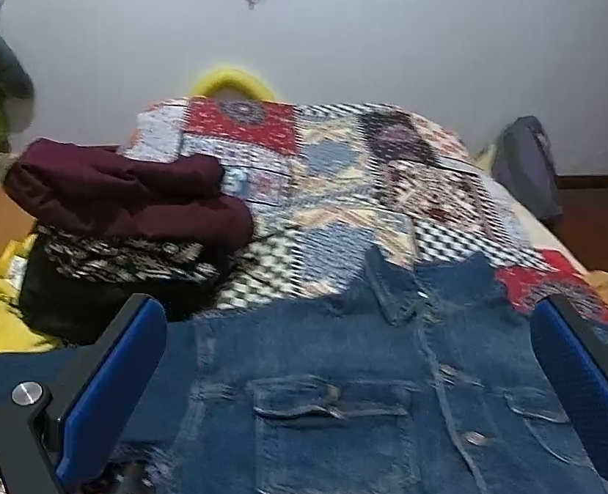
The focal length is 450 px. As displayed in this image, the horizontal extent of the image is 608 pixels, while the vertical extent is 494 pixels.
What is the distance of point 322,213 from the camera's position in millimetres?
670

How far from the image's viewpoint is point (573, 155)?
6.164 ft

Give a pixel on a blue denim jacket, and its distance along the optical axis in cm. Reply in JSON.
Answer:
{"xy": [347, 441], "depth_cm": 32.1}

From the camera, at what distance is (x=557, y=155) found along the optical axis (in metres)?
1.869

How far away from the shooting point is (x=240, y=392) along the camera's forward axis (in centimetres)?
38.5

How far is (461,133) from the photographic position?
69.81 inches

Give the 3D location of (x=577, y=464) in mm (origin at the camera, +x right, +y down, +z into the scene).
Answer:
(197, 175, 268)

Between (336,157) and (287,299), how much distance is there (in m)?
0.459

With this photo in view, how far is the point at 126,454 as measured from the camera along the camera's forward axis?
314 mm

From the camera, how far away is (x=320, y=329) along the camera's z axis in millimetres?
472

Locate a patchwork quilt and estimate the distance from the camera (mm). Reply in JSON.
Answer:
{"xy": [347, 170], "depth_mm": 843}

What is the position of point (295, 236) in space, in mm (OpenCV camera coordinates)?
(-11, -15, 639)

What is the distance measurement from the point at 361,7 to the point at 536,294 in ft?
4.304

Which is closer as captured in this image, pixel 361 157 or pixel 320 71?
pixel 361 157

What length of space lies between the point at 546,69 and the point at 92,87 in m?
1.900

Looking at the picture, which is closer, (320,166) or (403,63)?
(320,166)

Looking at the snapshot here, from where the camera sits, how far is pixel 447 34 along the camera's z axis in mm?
1534

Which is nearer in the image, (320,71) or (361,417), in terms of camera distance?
(361,417)

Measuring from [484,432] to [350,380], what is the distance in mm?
127
